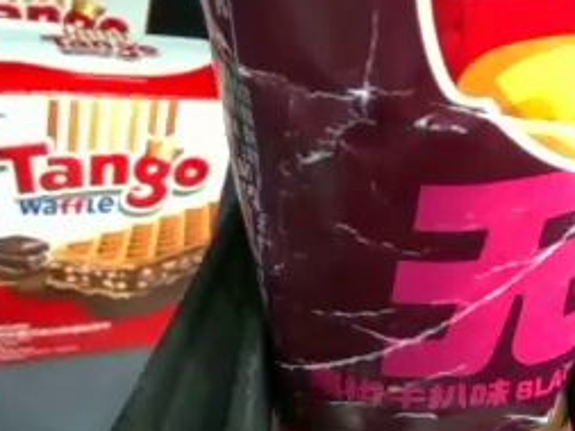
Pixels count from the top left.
* **depth to the purple chip can at [412, 78]:** 0.06 metres
* **depth to the point at [96, 400]:** 0.33 metres
* **depth to the point at [137, 137]:** 0.28 metres
